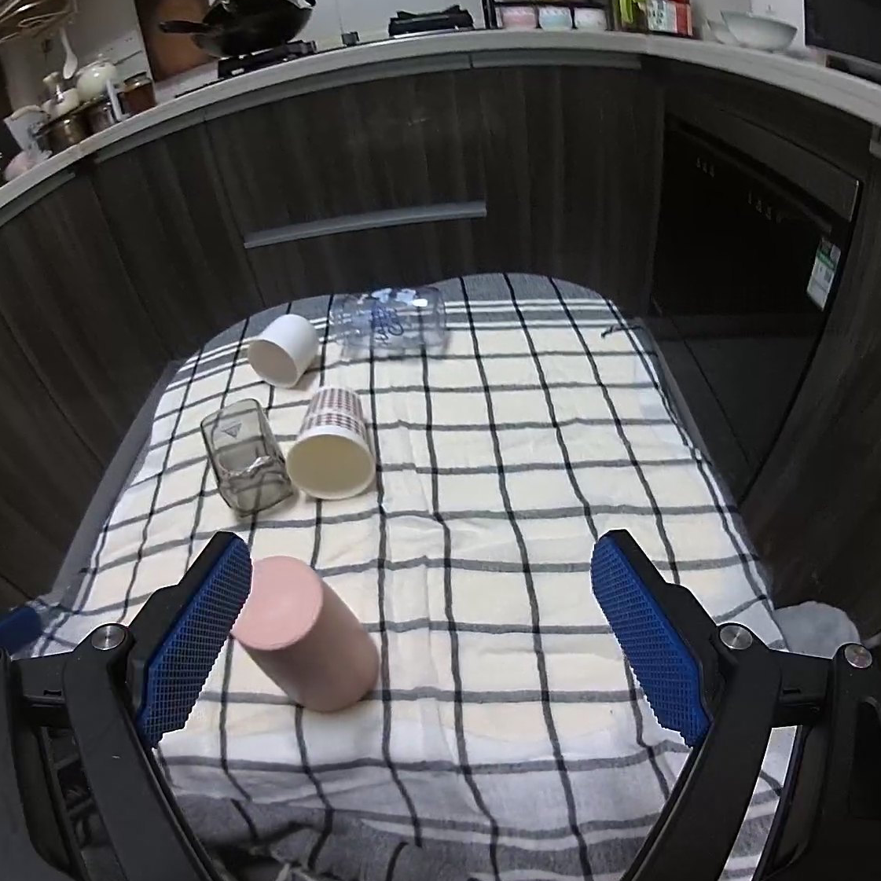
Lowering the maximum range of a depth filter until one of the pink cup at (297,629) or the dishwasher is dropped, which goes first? The dishwasher.
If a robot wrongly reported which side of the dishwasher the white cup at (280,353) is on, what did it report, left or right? Right.
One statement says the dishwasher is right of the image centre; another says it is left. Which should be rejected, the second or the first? The second.
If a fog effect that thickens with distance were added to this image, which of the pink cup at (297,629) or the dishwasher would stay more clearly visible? The pink cup.
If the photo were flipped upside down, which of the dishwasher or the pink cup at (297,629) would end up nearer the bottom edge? The dishwasher.
